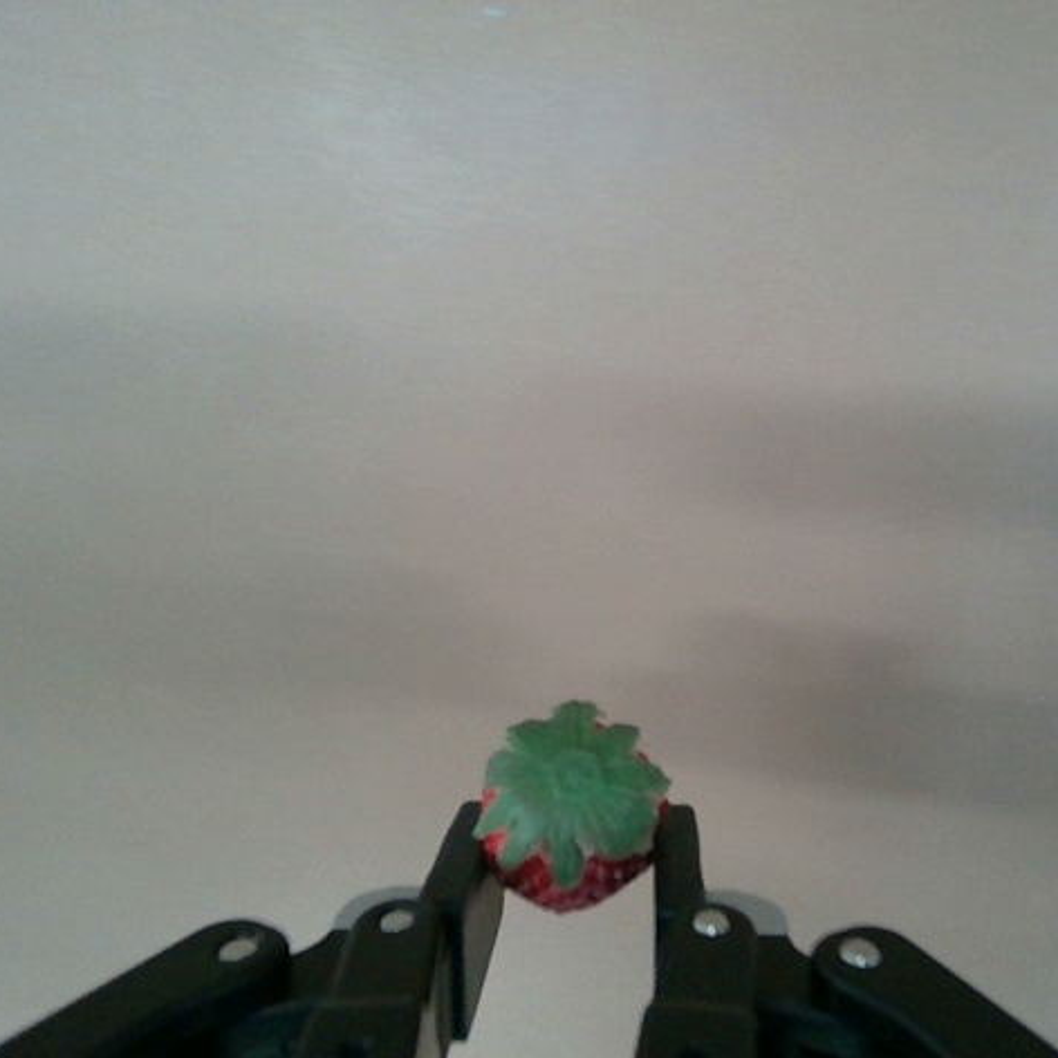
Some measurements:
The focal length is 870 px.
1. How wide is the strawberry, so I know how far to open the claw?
Approximately 2.9 cm
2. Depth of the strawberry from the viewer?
Approximately 13.4 cm
